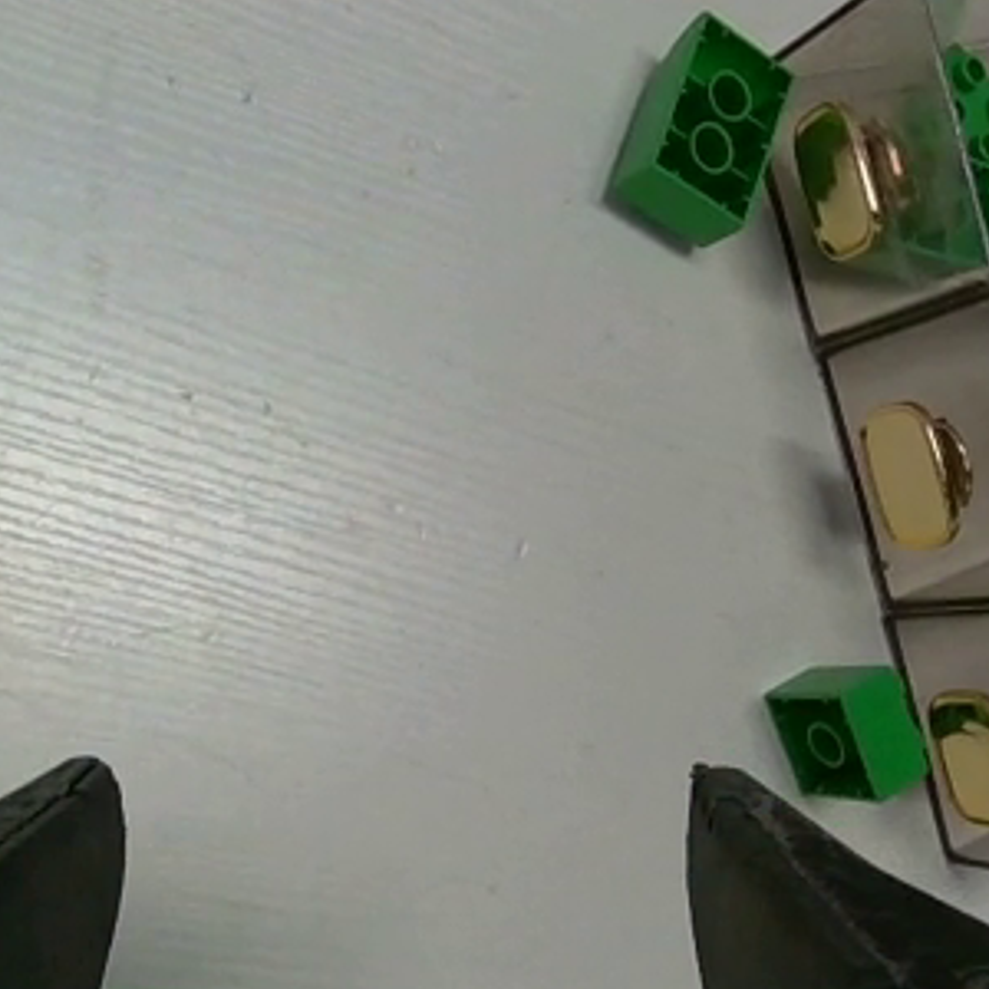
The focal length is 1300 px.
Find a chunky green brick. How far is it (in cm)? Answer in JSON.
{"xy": [693, 156], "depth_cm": 33.0}
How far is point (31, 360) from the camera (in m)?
0.281
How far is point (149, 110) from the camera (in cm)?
29.4
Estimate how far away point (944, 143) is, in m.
0.312
